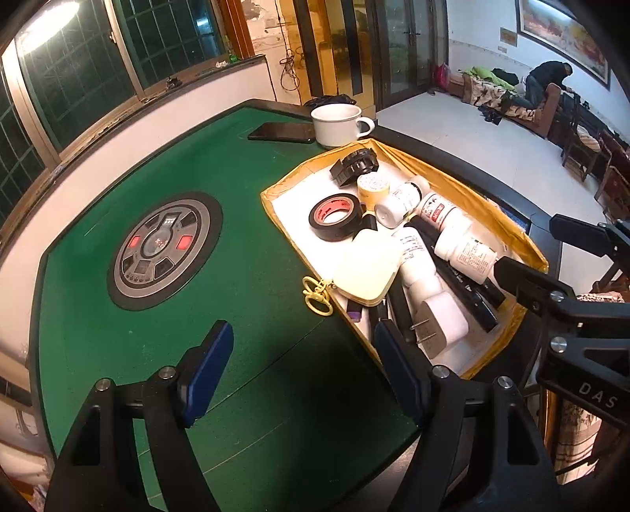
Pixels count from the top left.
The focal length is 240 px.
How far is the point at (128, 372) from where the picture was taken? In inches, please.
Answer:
8.1 in
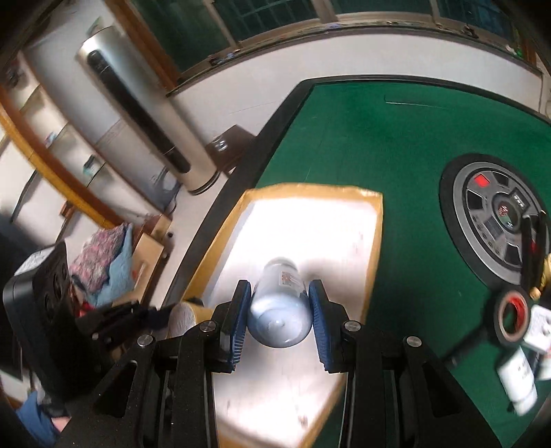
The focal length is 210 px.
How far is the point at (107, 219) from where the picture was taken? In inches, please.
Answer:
48.4 in
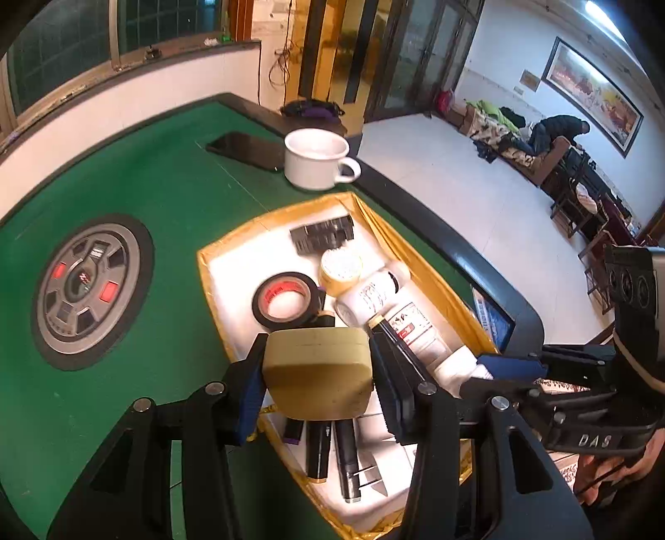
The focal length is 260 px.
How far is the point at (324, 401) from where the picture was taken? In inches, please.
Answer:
4.0 in
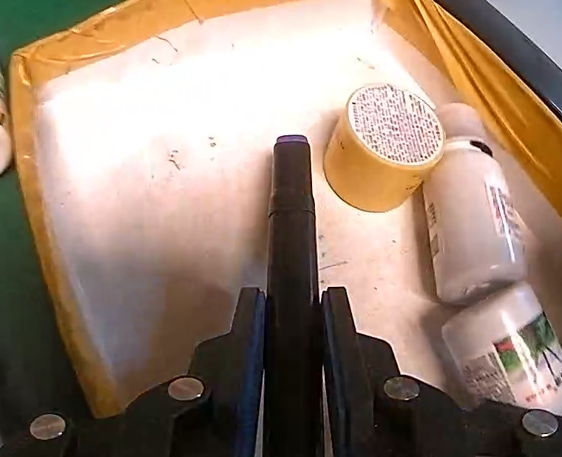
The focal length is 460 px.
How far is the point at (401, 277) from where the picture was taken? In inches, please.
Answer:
6.6 in
